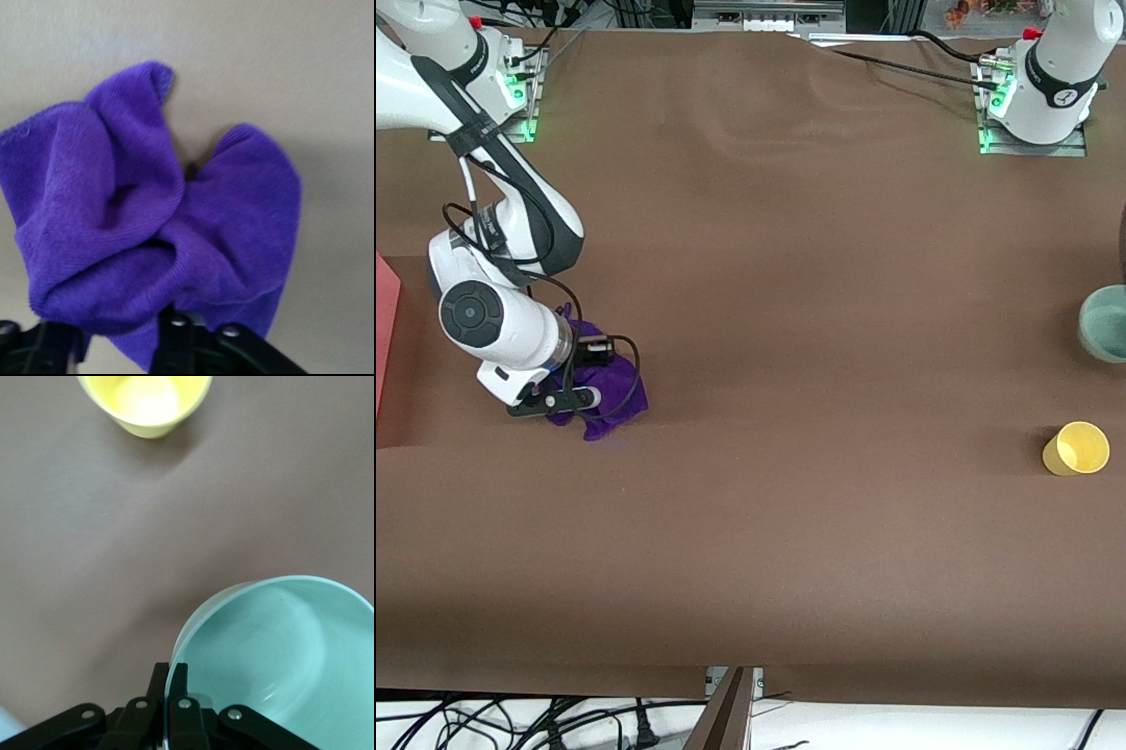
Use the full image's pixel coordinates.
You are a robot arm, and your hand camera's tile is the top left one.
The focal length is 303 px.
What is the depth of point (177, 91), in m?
0.160
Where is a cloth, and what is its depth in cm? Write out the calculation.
Position in the image: (145, 219)
Edges: (21, 252), (296, 173)
Apparent size = sqrt((296 - 21)^2 + (252 - 173)^2) = 286 px
Real size: about 13.8 cm
Depth = focal length * real size / apparent size = 303 * 13.8 / 286 = 14.6 cm
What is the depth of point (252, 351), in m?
0.098
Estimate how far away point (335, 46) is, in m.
0.146
